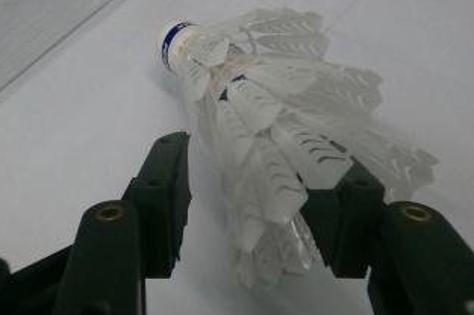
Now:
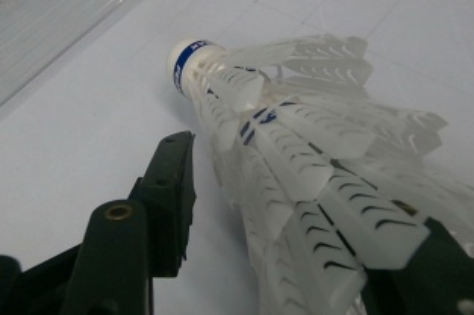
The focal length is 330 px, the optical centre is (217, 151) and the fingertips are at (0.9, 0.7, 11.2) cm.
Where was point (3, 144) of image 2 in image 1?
[10, 118]
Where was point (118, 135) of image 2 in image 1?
[114, 108]
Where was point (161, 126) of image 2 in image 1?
[152, 100]
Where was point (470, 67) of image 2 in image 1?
[423, 45]
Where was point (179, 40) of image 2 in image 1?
[167, 22]
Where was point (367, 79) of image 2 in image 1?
[326, 51]
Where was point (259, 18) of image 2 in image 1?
[241, 6]
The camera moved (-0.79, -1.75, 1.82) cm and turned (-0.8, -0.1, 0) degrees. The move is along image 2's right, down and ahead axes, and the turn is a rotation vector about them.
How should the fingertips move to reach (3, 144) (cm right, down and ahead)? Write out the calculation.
Match in image 1: (10, 118)
Lens distortion: small
Corrected for the turn = (10, 118) rotated by (0.8, 0.1, 0) degrees = (10, 113)
Disparity in y = 113 - 144 = -31 px
Pixels from centre = 113 - 151 = -38 px
Depth = (focal length * move down - pixels from centre * move ahead) / disparity = (330 * (-1.75) - (-38) * 1.82) / (-31) = (-577.5 - (-69.16)) / (-31) = -508.34 / (-31) = 16.4 cm
Right of the camera = (x - centre x) * depth / focal length = (3 - 217) * 16.4 / 330 = -10.6 cm
Down from the camera = (y - centre y) * depth / focal length = (144 - 151) * 16.4 / 330 = -0.3 cm
Offset = (right, down, depth) - fingertips = (-10.6, -0.3, 16.4) - (0.9, 0.7, 11.2) = (-11.5, -1.0, 5.2) cm
Would closing now pinch that exact spot? no
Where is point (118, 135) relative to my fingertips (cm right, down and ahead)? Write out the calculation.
Match in image 1: (114, 108)
Lens distortion: small
Corrected for the turn = (114, 108) rotated by (0.8, 0.1, 0) degrees = (114, 103)
Disparity in y = 103 - 135 = -32 px
Pixels from centre = 103 - 151 = -48 px
Depth = (focal length * move down - pixels from centre * move ahead) / disparity = (330 * (-1.75) - (-48) * 1.82) / (-32) = (-577.5 - (-87.36)) / (-32) = -490.14 / (-32) = 15.3 cm
Right of the camera = (x - centre x) * depth / focal length = (118 - 217) * 15.3 / 330 = -4.6 cm
Down from the camera = (y - centre y) * depth / focal length = (135 - 151) * 15.3 / 330 = -0.7 cm
Offset = (right, down, depth) - fingertips = (-4.6, -0.7, 15.3) - (0.9, 0.7, 11.2) = (-5.5, -1.4, 4.1) cm
Would closing now pinch that exact spot? no
